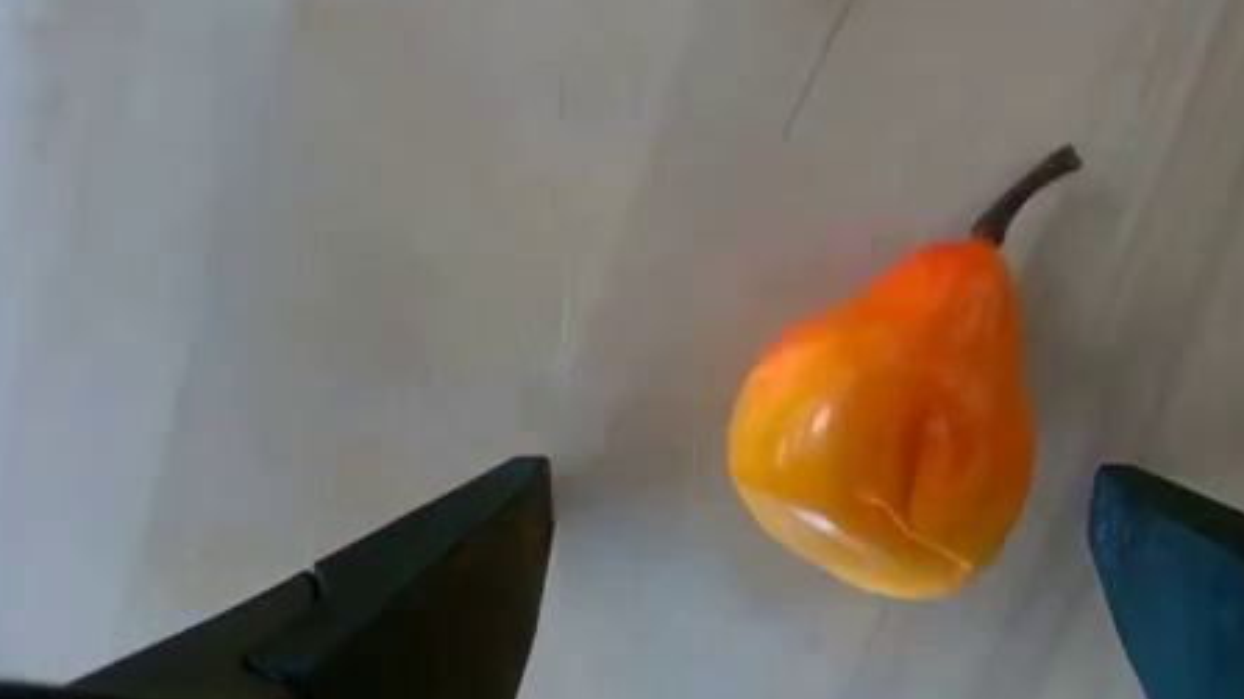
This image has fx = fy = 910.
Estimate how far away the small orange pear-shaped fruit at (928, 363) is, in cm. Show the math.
Real size ≈ 2.4 cm
Edge pixels: (776, 341), (1021, 378)
Apparent size = √((1021 − 776)² + (378 − 341)²) = 248 px
Distance = focal length × real size / apparent size = 910 × 2.4 / 248 = 8.8 cm
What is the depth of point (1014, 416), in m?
0.086
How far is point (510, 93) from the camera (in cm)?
10.4
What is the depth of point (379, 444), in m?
0.110
